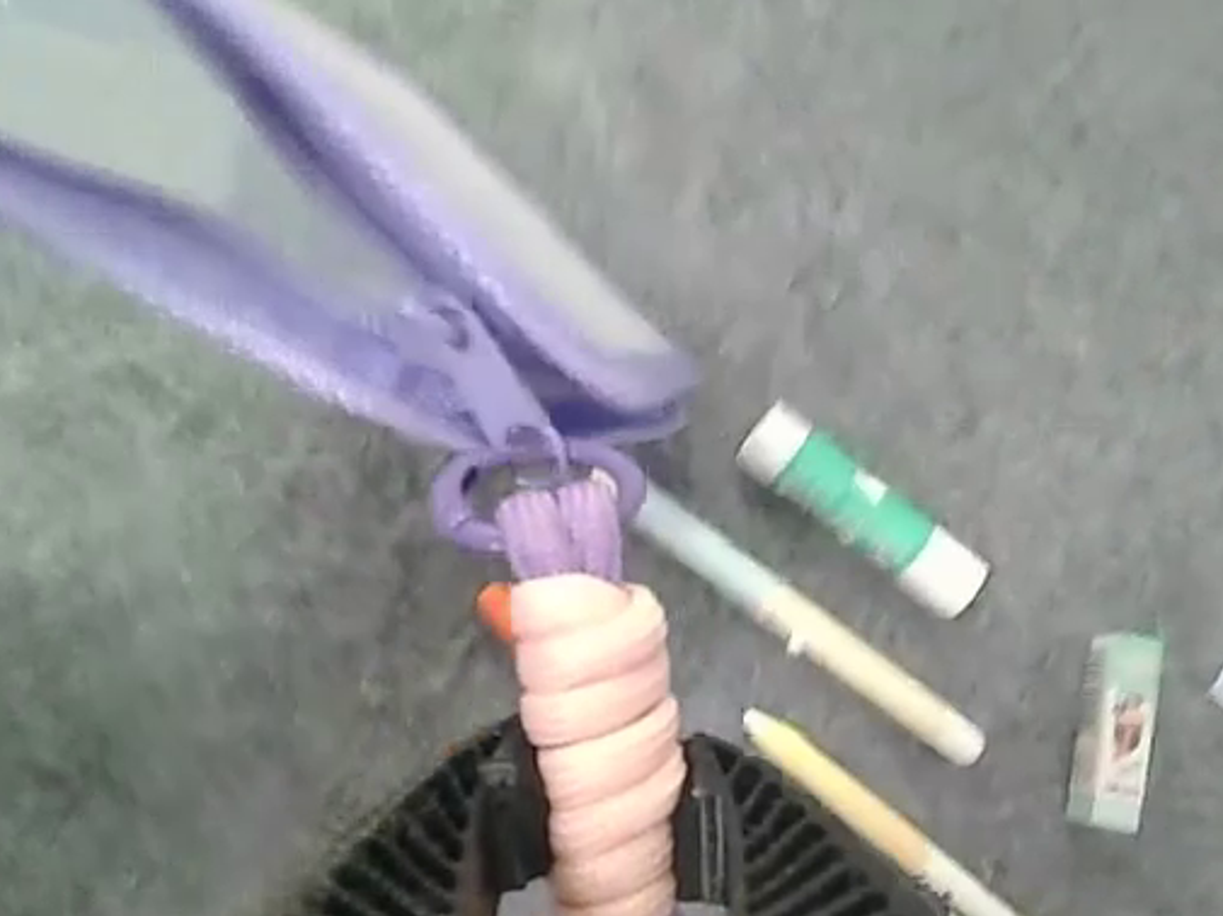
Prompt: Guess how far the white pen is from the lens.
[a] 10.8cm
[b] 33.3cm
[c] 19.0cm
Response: b

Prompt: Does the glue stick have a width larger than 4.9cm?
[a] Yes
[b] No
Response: b

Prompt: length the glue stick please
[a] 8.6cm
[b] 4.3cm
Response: a

